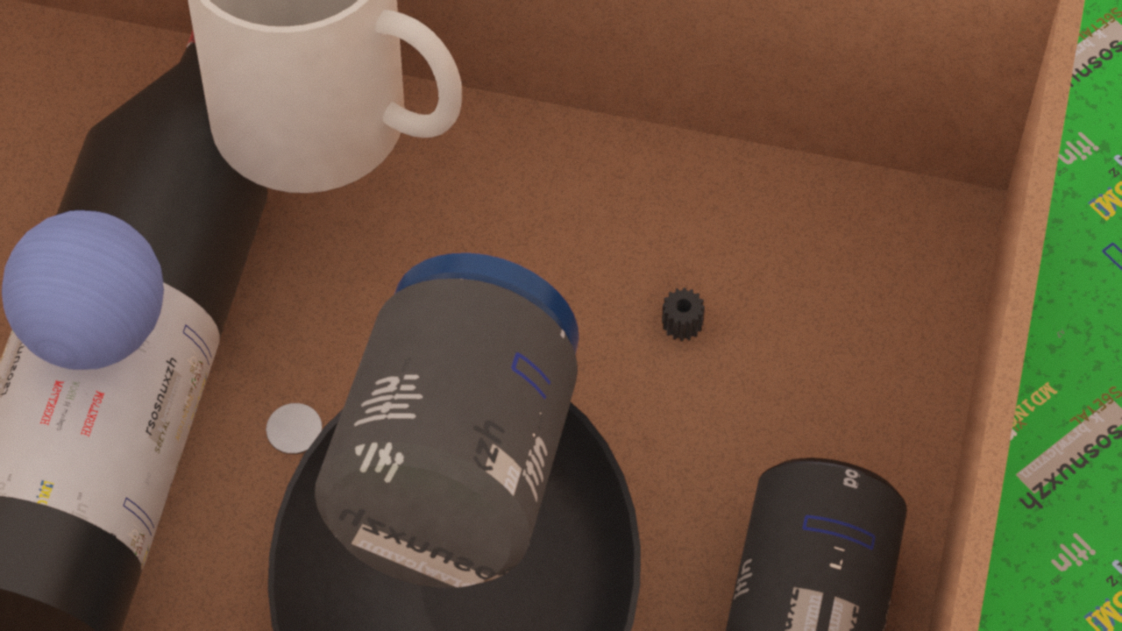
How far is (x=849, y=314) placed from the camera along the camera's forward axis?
3.993 ft

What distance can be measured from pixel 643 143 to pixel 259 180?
0.207m

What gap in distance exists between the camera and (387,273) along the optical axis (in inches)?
48.42

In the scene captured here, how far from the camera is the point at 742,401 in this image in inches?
47.08

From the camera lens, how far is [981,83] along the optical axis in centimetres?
117.7

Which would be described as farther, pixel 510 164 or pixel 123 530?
pixel 510 164

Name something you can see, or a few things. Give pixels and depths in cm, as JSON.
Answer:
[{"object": "mug", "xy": [314, 87], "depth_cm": 109.3}, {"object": "coin", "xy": [293, 428], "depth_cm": 118.9}]

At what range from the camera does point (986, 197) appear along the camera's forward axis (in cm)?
124.7

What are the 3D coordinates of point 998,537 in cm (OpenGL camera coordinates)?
(19.6, -10.0, -116.5)

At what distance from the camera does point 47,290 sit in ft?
3.465

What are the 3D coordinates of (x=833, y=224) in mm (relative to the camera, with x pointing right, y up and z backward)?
(130, 43, -1240)

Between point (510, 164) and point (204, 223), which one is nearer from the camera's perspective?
point (204, 223)

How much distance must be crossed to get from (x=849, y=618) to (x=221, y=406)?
312 millimetres

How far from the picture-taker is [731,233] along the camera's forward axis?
4.064ft

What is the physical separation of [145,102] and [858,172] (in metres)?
0.341

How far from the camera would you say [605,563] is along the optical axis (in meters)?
1.101

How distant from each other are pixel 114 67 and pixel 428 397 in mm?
385

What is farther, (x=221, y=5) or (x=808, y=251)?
(x=808, y=251)
